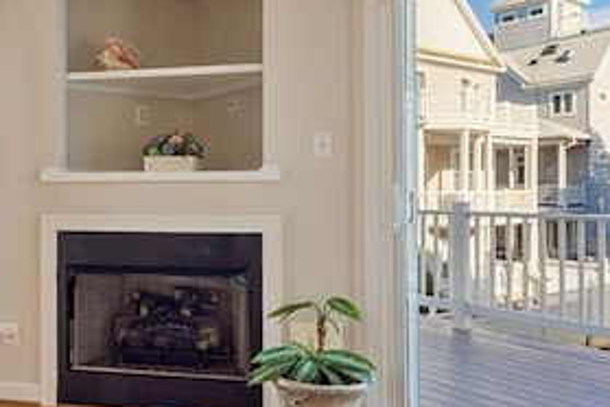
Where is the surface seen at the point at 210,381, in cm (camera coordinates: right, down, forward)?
(-43, 79, 297)

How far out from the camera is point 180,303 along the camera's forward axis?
3.14 meters

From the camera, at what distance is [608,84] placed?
2293 millimetres

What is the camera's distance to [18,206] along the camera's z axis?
301 centimetres

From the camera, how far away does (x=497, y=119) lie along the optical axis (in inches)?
104

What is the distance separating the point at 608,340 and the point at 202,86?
2.10 meters

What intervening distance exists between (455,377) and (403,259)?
0.50m

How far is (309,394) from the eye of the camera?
7.97 ft

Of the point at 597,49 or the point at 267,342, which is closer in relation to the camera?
the point at 597,49

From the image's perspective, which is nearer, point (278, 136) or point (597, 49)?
point (597, 49)

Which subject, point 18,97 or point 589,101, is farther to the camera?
point 18,97

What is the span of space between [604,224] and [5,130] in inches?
97.2

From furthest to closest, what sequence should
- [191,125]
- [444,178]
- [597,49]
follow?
[191,125] → [444,178] → [597,49]

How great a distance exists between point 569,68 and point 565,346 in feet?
3.09

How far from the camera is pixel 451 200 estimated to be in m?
2.78

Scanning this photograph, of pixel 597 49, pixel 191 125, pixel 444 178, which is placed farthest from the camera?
pixel 191 125

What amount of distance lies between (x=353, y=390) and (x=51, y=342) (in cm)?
143

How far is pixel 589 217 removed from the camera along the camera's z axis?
2.37 meters

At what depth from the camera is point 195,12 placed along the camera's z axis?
3.73 m

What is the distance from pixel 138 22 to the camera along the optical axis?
11.5 feet

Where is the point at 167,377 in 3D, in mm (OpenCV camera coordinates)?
(-631, 786, 2991)

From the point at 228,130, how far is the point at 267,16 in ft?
2.52

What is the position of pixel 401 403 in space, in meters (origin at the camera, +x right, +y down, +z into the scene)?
(0.36, 0.80, 2.84)
